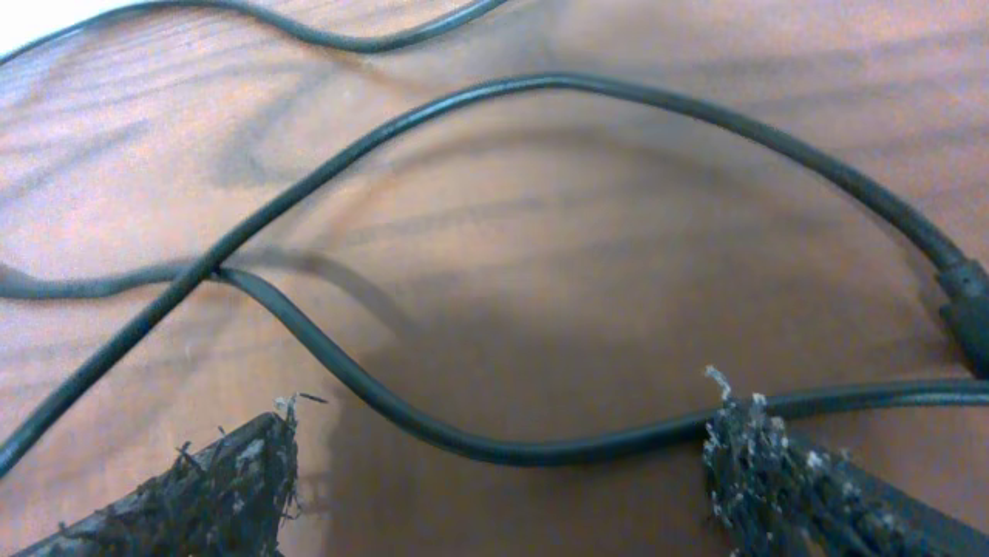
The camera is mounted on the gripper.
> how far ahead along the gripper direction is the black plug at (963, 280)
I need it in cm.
1.9 cm
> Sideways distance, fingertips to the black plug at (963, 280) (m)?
0.095 m to the right
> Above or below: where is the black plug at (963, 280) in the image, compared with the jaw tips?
above
